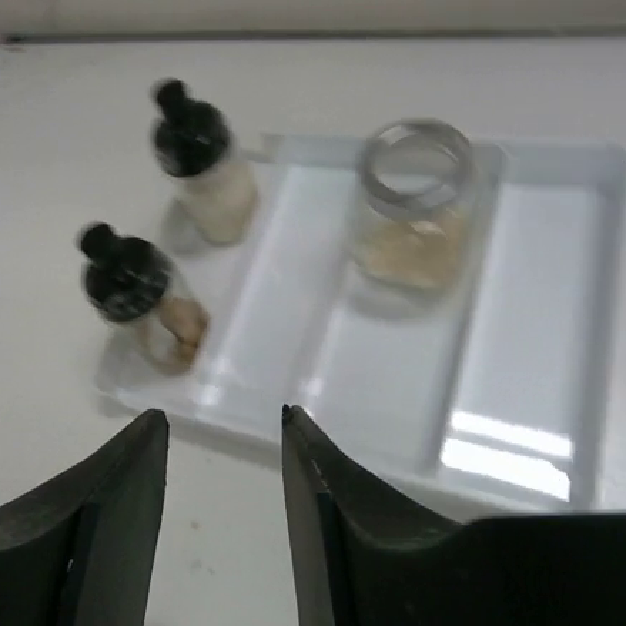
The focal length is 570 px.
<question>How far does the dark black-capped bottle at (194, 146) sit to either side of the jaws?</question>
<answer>2.9 centimetres left</answer>
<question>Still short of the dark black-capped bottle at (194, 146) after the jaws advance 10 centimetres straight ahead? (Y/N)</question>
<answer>Y</answer>
